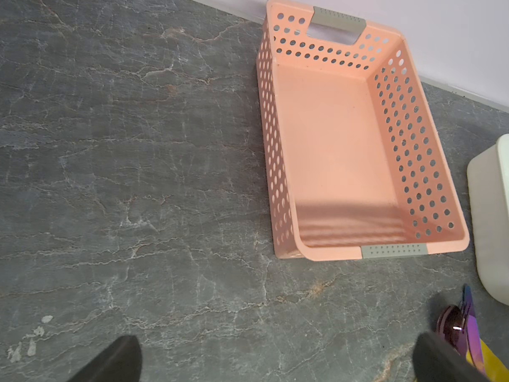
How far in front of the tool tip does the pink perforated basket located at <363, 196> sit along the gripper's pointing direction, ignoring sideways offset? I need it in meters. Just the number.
0.278
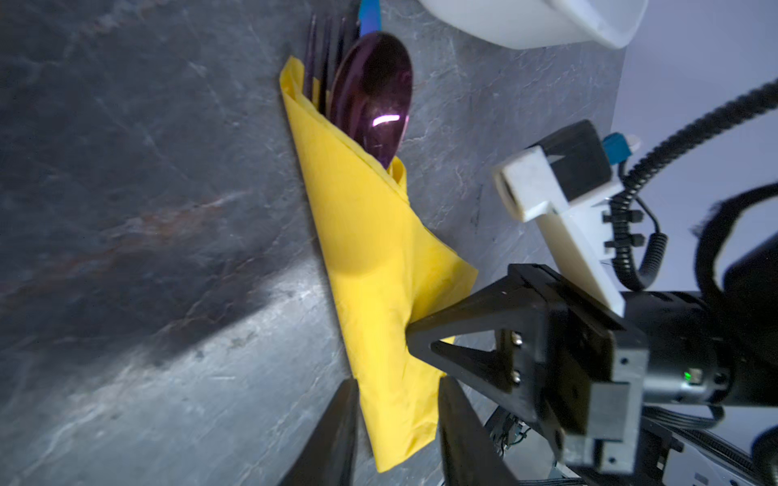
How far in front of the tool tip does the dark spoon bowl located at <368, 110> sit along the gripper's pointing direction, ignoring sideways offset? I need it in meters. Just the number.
0.049
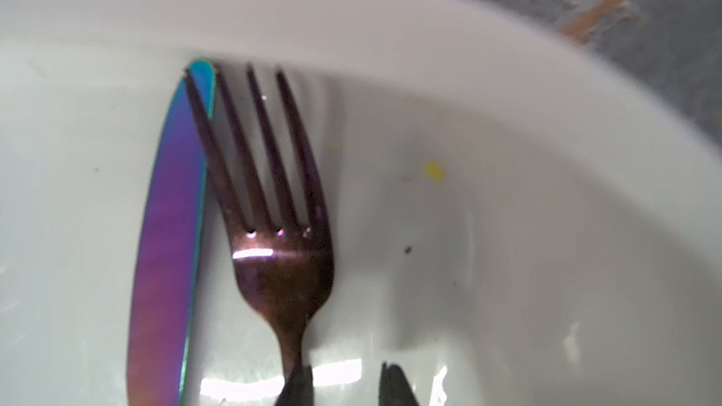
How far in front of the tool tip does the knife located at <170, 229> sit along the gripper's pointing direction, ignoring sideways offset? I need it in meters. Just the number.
0.016
